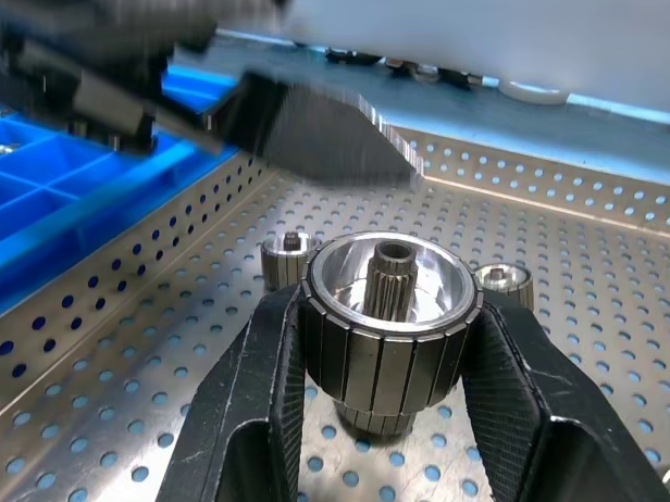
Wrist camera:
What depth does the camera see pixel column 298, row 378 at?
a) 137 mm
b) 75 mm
b
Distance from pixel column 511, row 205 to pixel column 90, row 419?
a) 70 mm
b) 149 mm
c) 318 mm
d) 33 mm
c
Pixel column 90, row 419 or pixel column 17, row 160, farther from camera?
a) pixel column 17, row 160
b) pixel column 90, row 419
a
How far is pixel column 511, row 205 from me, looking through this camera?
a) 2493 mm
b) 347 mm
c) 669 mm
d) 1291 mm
b
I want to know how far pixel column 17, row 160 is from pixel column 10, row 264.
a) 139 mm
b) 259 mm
a
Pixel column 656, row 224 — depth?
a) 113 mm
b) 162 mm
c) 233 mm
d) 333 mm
d
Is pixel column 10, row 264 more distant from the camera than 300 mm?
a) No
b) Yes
a
